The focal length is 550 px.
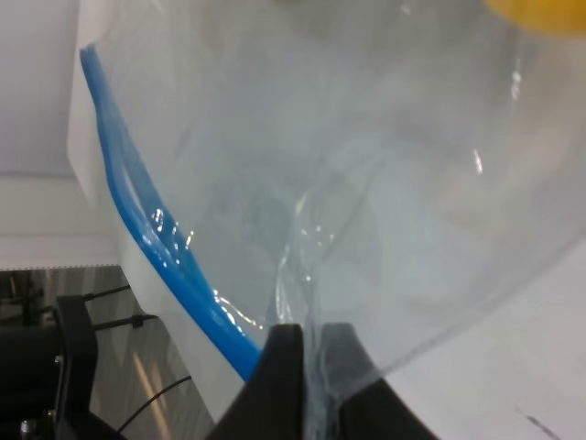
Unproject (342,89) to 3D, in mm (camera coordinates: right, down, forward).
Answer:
(27, -72, 296)

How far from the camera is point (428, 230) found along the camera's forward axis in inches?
9.73

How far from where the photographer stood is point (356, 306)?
282 millimetres

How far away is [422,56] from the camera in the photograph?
251mm

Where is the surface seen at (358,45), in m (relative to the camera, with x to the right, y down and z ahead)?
(0.034, -0.092, 0.286)

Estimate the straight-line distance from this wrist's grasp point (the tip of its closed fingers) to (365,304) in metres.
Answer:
0.161

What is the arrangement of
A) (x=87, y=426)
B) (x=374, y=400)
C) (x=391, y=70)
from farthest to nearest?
(x=87, y=426), (x=391, y=70), (x=374, y=400)

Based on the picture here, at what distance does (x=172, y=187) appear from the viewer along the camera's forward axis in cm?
44.8

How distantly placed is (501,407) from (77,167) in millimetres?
728

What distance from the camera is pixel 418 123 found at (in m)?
0.253

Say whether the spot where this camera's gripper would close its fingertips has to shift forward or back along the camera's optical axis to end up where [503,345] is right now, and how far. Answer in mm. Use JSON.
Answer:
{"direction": "forward", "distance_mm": 92}

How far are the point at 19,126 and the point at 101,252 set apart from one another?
26.1 centimetres

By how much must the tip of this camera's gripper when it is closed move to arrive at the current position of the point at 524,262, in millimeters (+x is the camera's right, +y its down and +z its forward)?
(82, -16, 87)

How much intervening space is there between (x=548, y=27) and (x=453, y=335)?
0.124 meters

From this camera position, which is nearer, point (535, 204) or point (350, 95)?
point (535, 204)

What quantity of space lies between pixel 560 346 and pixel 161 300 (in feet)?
1.282

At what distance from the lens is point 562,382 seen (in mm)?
192

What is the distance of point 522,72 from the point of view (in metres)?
0.211

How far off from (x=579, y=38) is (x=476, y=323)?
0.111m

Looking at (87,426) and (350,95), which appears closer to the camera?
(350,95)

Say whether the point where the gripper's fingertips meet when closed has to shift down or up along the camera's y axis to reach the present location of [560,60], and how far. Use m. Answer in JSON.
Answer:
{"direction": "up", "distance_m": 0.088}

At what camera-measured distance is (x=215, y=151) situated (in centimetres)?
41.2

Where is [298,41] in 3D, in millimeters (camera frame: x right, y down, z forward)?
(4, -108, 330)

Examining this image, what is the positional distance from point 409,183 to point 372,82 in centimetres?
5.8

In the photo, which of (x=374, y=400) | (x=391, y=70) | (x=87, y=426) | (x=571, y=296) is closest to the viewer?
(x=374, y=400)

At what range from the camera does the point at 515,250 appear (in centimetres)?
21.1

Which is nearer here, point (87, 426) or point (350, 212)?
point (350, 212)
